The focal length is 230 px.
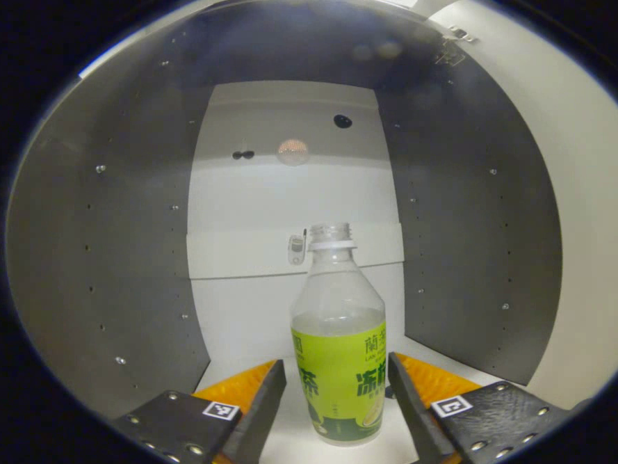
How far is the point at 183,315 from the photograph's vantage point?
0.261 meters

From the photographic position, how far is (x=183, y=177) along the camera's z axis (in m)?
0.309

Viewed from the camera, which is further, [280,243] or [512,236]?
[280,243]

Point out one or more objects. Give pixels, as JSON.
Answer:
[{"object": "clear plastic bottle", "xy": [338, 335]}]

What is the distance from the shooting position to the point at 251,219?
13.40 inches

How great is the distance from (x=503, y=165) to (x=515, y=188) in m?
0.031

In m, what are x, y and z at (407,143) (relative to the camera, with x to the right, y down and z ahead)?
(0.163, -0.173, 0.322)

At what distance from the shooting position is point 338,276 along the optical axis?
123 millimetres

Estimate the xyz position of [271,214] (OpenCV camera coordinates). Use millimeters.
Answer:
(-60, -31, 347)

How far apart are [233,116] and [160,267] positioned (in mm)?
334

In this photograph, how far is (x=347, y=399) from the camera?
4.00 inches

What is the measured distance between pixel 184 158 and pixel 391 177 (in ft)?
1.220

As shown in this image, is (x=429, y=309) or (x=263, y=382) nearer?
(x=263, y=382)

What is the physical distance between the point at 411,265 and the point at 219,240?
0.318 m

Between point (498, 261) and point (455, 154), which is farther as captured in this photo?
point (455, 154)

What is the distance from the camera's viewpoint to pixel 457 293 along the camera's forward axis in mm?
233

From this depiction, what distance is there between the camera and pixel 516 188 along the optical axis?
14.1 centimetres

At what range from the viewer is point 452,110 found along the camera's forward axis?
0.204 meters
